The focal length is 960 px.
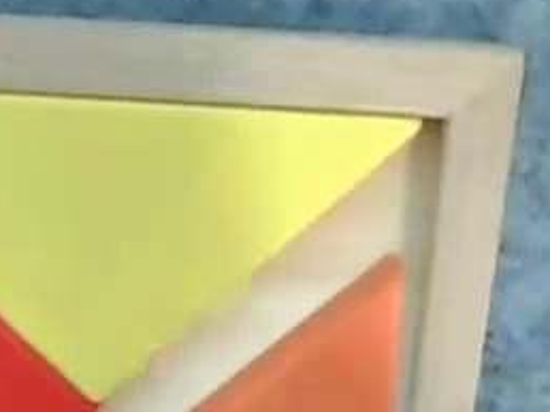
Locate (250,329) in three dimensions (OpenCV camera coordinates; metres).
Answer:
(-0.004, 0.021, 0.159)

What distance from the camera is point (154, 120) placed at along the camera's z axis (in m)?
0.142

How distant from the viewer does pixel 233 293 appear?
0.158m

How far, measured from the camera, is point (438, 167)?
0.486 ft

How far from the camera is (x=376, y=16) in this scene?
0.146 meters

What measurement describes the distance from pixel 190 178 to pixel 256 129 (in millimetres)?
12

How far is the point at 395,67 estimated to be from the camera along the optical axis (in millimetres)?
141

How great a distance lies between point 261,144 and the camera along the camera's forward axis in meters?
0.142

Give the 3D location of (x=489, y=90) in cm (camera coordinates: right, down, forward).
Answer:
(3.1, -1.7, 14.1)

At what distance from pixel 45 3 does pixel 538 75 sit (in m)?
0.074

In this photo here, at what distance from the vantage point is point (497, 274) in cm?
15.5

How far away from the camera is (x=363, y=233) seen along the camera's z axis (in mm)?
153

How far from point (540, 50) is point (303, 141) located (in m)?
0.038

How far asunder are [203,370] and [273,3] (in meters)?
0.061

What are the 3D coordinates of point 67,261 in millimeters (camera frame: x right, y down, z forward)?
(-32, 9, 149)

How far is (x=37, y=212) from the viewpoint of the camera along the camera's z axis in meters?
0.147

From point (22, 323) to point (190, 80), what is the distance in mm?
47
